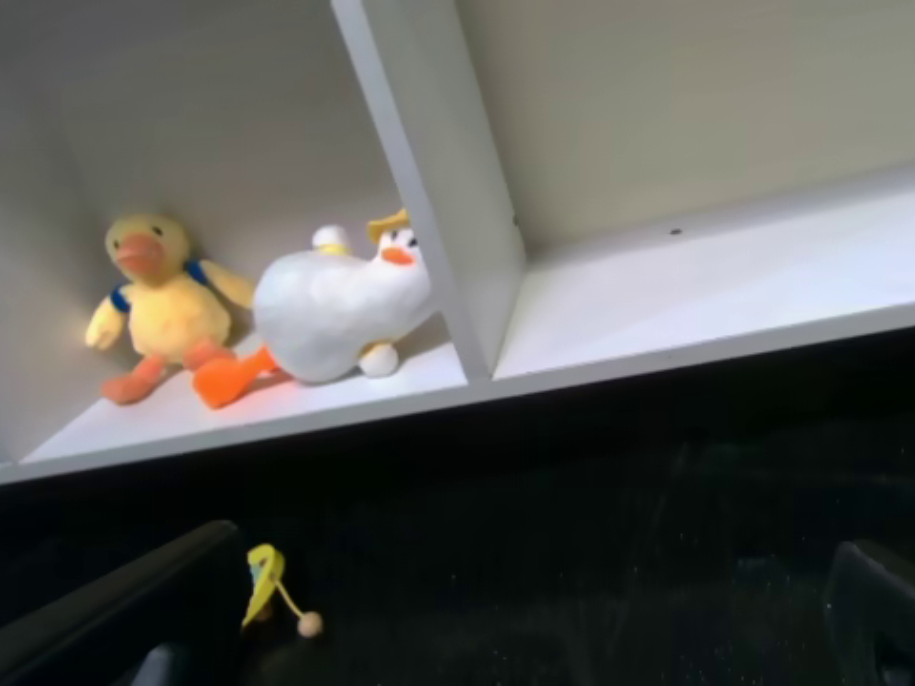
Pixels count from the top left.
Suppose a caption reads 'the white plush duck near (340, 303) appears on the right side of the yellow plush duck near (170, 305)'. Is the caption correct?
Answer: yes
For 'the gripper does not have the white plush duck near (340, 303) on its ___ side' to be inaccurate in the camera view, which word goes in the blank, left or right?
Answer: left
